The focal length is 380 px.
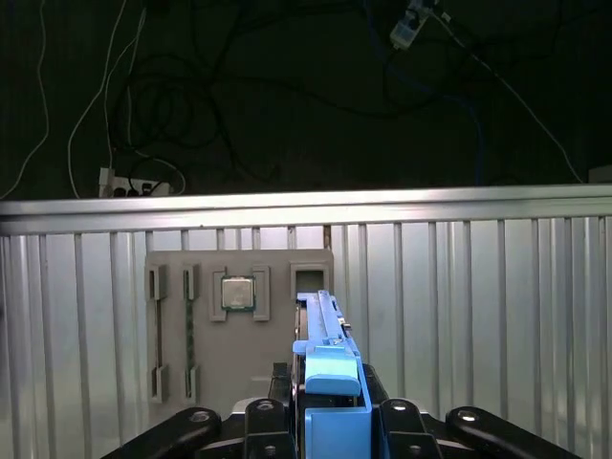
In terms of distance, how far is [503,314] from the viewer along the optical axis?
427 millimetres

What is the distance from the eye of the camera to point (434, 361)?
1.399 ft

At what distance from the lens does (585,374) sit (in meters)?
0.431

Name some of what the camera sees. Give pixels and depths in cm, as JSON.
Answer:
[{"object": "disk", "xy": [324, 330], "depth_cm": 17.4}]

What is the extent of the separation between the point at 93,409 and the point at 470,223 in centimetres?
47.3

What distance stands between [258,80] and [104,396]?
1044mm

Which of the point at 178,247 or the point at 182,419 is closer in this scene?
the point at 182,419

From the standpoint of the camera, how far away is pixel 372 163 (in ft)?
4.049

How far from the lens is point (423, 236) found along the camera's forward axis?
1.389 ft

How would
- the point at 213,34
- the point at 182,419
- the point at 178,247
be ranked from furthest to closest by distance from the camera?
the point at 213,34
the point at 178,247
the point at 182,419

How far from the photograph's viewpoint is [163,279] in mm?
399

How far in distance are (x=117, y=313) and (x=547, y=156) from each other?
1.363 metres

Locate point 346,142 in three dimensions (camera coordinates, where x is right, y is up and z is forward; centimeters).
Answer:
(13.2, 29.8, 122.8)

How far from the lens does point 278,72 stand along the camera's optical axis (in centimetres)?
121.1

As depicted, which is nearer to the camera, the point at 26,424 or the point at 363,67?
the point at 26,424

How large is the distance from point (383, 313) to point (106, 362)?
0.315 meters

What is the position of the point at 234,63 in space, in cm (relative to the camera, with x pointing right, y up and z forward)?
(-22.9, 54.9, 120.8)

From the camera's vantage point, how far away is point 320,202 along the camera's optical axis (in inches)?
16.54
